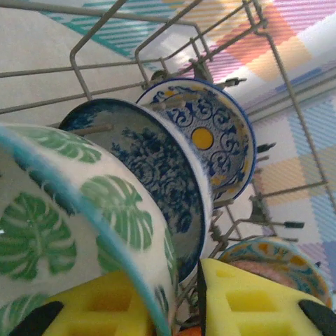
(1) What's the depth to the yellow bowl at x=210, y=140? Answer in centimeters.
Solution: 27.5
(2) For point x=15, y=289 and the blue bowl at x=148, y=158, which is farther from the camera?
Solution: blue bowl at x=148, y=158
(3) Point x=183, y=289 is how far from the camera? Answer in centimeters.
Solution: 26.9
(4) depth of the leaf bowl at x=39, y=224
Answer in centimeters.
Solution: 13.4
